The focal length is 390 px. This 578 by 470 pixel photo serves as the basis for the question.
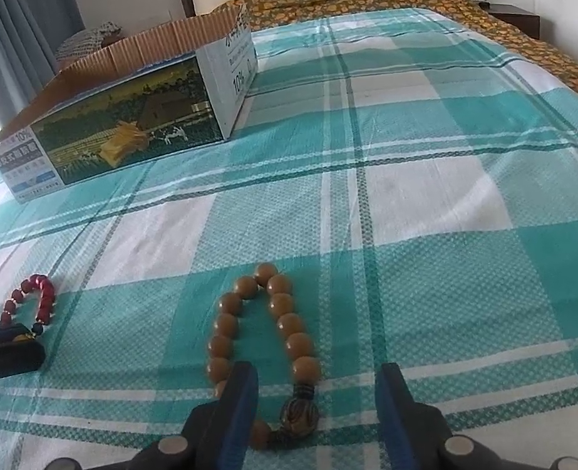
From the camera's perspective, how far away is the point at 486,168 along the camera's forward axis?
0.22m

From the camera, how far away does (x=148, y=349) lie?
0.566 ft

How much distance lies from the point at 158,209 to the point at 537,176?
0.26 metres

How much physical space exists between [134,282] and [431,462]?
0.627 ft

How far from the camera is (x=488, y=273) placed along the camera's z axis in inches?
6.25

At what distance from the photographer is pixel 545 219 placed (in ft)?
0.57

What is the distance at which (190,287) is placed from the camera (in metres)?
0.20

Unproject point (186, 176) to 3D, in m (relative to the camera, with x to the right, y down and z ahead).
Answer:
(-0.080, -0.046, 0.291)

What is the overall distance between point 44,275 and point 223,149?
0.566 ft

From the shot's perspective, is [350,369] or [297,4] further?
[297,4]

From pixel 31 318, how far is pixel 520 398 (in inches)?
10.95

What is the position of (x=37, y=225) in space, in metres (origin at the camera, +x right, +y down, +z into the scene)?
(-0.241, -0.015, 0.313)

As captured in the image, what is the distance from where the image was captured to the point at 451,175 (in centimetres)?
22.0

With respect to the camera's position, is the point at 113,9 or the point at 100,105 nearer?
the point at 100,105

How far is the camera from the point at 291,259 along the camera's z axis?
0.20m

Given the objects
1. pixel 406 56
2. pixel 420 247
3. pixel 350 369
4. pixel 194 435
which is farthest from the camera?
pixel 406 56

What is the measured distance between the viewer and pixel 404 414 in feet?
0.27
